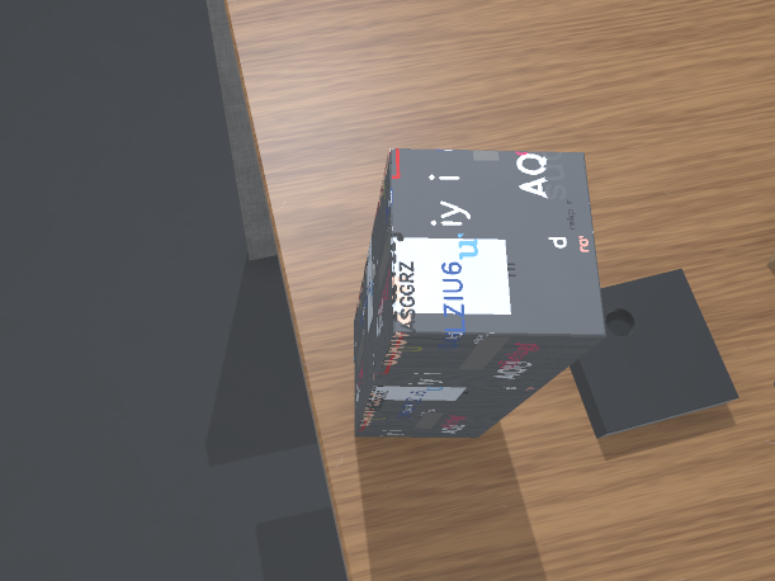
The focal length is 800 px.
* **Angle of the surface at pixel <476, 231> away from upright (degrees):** 90
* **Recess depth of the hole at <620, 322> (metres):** 0.009
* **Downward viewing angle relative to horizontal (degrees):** 70
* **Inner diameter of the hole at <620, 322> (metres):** 0.020
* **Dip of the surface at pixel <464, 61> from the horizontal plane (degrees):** 0
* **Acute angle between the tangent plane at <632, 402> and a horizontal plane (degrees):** 0
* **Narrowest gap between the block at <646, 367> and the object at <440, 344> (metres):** 0.058
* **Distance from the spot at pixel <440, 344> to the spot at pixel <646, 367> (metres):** 0.280
